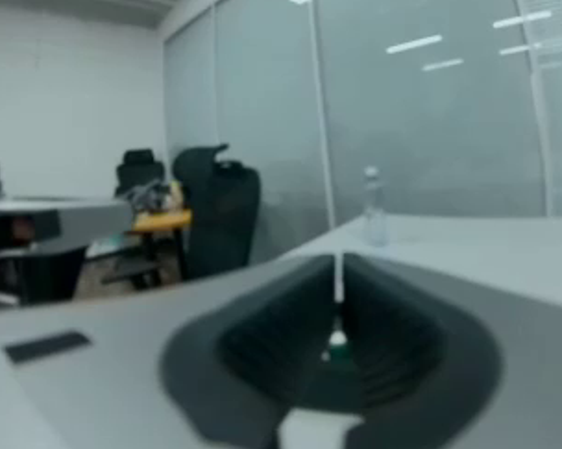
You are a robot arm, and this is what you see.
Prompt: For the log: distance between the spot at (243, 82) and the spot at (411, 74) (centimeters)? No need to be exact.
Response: 125 cm.

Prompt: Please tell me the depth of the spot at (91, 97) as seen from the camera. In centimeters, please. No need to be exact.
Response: 255 cm.

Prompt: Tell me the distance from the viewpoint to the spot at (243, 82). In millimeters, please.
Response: 1828 mm.

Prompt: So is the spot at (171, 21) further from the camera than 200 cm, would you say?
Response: Yes.

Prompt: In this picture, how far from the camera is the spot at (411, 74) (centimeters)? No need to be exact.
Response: 102 cm.

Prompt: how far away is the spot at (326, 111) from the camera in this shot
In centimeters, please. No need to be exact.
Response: 142 cm.

